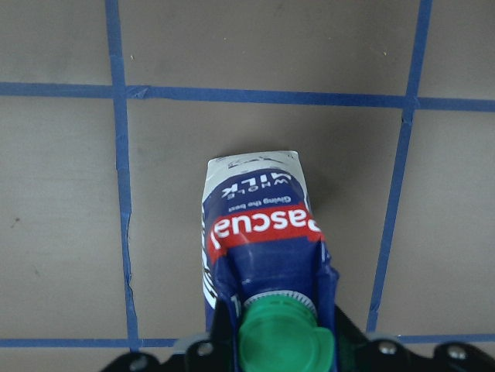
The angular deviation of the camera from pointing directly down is 18 degrees.
